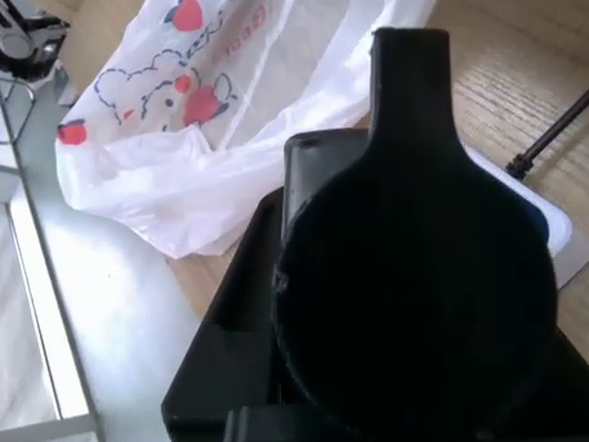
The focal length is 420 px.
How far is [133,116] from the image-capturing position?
0.360 m

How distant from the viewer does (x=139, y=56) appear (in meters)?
0.335

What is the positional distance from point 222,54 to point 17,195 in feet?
9.490

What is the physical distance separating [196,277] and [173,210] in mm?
84

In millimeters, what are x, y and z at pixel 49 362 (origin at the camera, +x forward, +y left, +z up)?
(2022, 1135, -661)

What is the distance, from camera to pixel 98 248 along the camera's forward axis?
1972mm

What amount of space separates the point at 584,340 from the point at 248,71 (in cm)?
28.7

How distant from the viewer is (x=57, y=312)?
209.8 cm

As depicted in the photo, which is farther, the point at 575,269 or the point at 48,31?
the point at 48,31

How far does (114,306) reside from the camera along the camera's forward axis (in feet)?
5.912

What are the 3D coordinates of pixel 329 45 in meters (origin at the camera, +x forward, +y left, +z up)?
(0.285, -0.024, 0.119)

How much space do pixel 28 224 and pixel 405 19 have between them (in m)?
2.783

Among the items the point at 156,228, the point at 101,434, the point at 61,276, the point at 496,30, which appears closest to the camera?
the point at 496,30

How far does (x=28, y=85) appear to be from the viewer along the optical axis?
9.292 ft

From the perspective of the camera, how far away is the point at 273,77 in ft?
1.044

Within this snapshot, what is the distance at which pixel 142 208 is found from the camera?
0.885 ft

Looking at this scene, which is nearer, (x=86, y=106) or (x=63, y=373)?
(x=86, y=106)

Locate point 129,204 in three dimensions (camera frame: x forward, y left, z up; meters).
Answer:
(0.267, 0.101, 0.010)

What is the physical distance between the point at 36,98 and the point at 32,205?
766mm

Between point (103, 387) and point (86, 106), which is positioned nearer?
point (86, 106)

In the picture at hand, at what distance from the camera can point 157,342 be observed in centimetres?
157.6

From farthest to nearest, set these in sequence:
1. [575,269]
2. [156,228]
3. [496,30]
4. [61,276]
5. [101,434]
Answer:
[61,276] → [101,434] → [156,228] → [496,30] → [575,269]

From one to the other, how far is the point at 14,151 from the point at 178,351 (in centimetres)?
221.2
